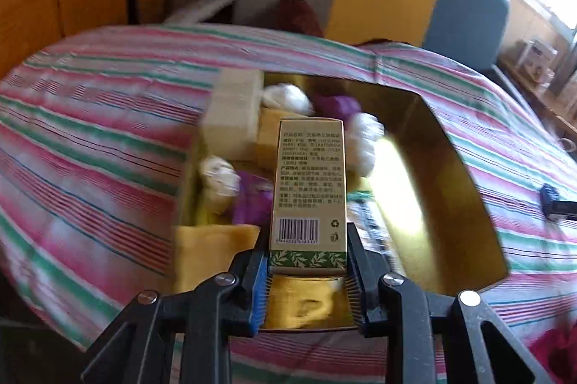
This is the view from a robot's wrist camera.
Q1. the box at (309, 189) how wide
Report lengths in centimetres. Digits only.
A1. 3.0

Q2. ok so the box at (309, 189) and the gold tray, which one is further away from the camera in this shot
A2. gold tray

